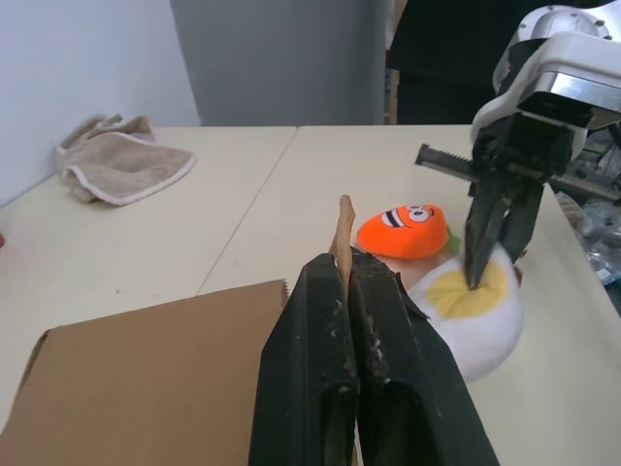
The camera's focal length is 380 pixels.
(1) Does the orange carrot plush toy seen at column 402, row 230 appear deeper in the image than pixel column 101, row 124?
Solution: Nope.
(2) Is the camera closer to pixel column 533, row 116 than to pixel column 381, row 221?
Solution: Yep.
(3) Tell me: pixel column 405, row 204 or pixel column 277, row 183, which is nearer the camera?
Solution: Pixel column 405, row 204.
(4) Give me the depth of pixel column 457, row 299.
Solution: 19.0 cm.
